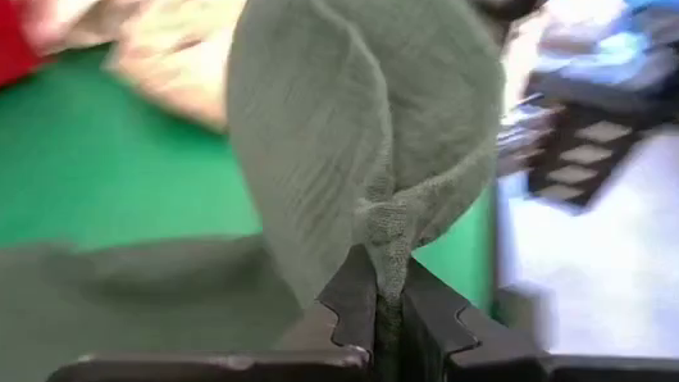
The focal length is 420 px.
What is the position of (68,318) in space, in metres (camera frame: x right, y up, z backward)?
(-0.207, -0.097, -0.306)

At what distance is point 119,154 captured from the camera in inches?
17.64

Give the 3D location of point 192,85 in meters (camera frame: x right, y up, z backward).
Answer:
(-0.170, 0.122, -0.476)

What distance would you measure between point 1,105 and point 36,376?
0.367 meters

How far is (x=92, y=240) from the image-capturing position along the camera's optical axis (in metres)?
0.365

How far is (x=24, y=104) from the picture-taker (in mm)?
489

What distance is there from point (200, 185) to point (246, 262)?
0.405 feet

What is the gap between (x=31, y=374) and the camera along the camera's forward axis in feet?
0.900

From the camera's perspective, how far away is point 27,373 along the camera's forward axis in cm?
27.5

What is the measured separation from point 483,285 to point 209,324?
0.804ft

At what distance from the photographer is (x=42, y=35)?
0.549m

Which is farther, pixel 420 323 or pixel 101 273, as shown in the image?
pixel 101 273

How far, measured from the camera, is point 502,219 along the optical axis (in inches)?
17.86

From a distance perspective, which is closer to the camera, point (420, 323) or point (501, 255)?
point (420, 323)

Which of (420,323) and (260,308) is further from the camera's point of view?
(260,308)

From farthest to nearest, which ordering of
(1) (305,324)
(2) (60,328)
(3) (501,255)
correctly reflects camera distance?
1. (3) (501,255)
2. (2) (60,328)
3. (1) (305,324)

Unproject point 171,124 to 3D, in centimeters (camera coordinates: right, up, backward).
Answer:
(-20.4, 8.0, -49.6)

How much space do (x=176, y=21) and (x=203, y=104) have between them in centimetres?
15.6

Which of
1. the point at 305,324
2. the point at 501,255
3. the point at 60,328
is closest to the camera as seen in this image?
the point at 305,324

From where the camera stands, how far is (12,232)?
0.361 meters

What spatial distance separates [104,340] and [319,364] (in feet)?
1.079

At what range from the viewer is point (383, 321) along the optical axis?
88 millimetres

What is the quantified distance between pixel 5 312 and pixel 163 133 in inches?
9.61
